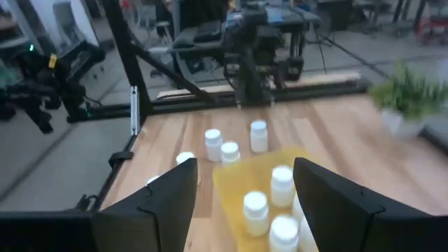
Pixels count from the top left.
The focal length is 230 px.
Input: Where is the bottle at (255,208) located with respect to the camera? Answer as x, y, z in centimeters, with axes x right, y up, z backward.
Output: 4.5, -12.2, -33.9
